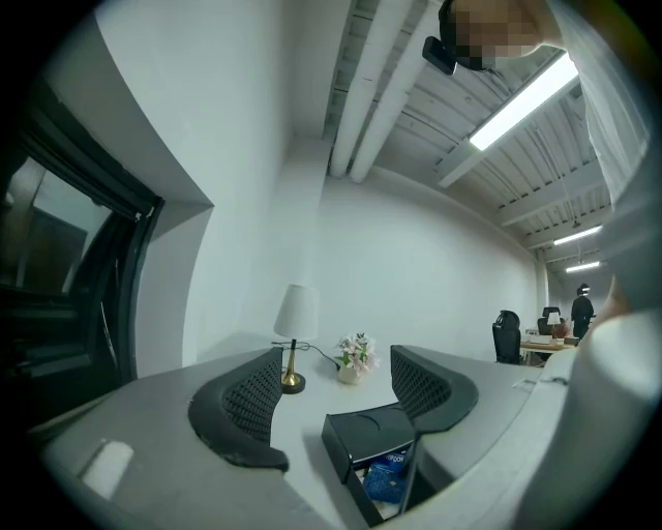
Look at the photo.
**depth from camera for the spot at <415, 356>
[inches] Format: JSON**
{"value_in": 3.3}

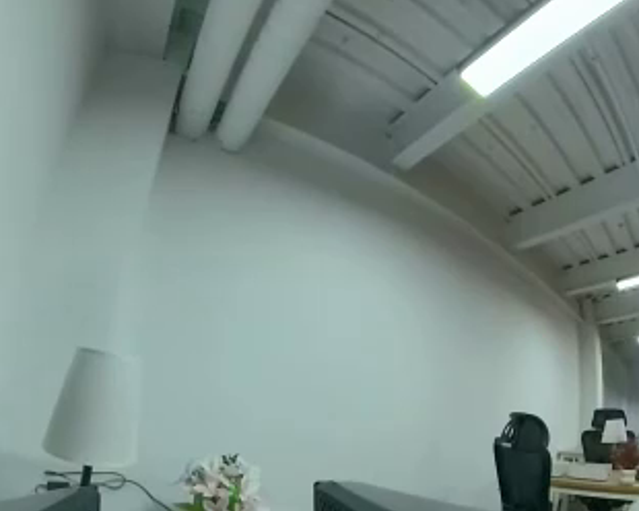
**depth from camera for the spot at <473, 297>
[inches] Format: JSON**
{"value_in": 88.2}

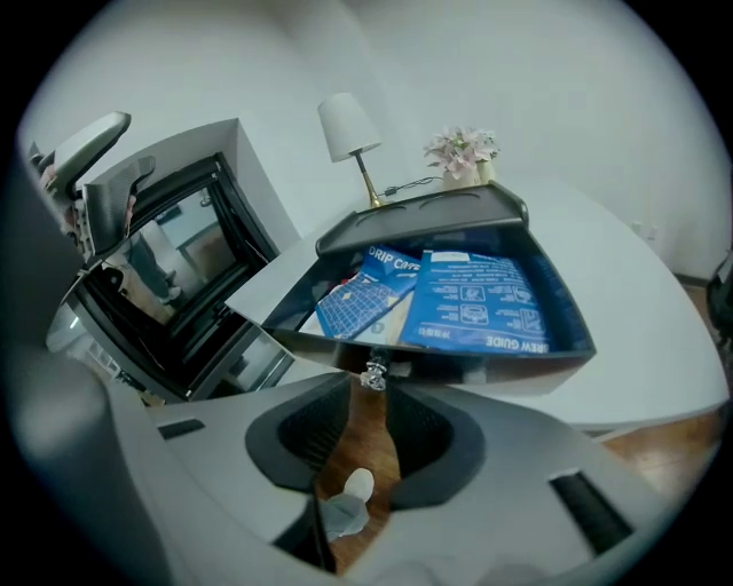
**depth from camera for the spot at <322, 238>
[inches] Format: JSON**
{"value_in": 8.9}

